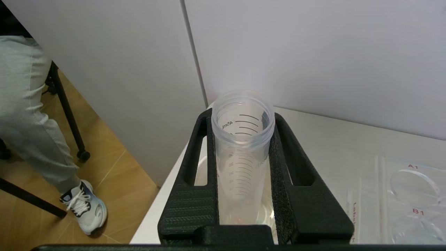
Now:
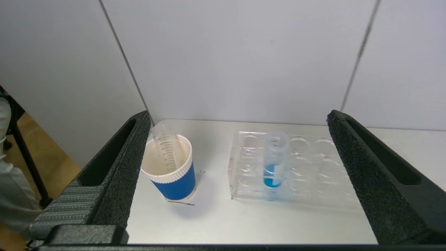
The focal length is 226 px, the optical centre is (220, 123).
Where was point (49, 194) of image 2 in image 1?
[86, 147]
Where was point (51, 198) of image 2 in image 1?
[87, 152]
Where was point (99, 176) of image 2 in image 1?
on the gripper
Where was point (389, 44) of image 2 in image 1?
out of view
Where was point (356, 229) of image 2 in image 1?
out of view
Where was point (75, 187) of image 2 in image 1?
on the gripper
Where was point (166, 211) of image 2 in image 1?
out of view
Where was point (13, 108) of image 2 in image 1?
hidden
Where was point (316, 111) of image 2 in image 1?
out of view
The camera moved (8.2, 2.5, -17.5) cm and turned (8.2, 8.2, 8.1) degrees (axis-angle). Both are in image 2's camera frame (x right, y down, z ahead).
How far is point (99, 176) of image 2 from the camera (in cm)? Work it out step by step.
Match in image 1: it moves with the camera, so can't triangulate
Depth ≈ 8.2 cm
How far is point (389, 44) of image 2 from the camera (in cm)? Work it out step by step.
Match in image 1: out of view, so can't triangulate
Depth ≈ 33.2 cm
